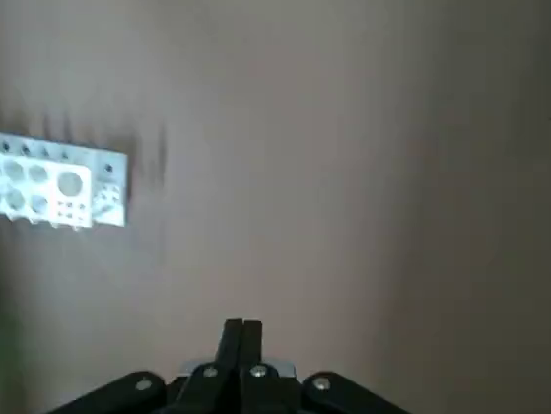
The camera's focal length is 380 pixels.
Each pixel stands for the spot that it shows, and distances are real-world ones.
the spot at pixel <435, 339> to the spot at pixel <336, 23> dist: 17.1 inches
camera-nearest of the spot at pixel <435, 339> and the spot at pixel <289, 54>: the spot at pixel <289, 54>
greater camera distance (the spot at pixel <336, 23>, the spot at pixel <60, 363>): the spot at pixel <60, 363>
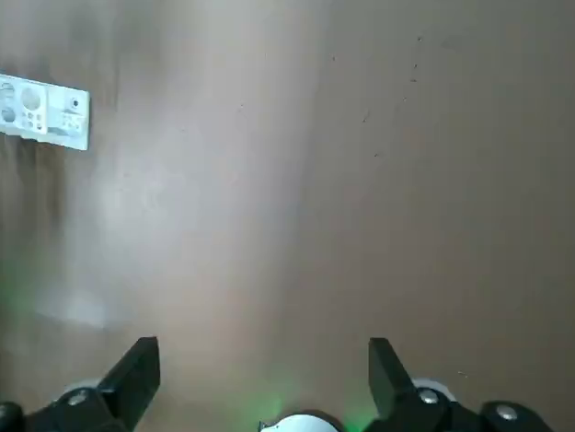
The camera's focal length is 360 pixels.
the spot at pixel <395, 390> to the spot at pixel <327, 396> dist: 24.8 inches
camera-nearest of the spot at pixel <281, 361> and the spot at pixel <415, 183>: the spot at pixel <415, 183>
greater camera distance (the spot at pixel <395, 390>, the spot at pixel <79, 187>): the spot at pixel <79, 187>
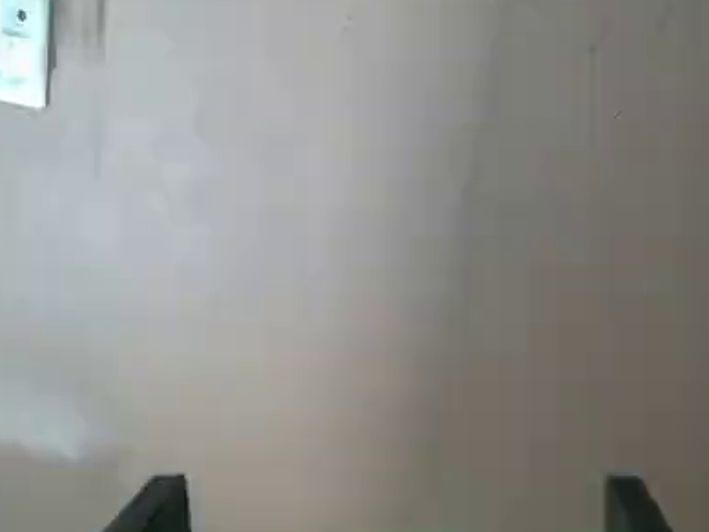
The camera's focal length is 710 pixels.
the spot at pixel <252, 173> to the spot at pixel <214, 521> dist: 14.1 inches
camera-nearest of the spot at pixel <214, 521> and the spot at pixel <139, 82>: the spot at pixel <139, 82>
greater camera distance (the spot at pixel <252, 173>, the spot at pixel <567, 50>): the spot at pixel <252, 173>
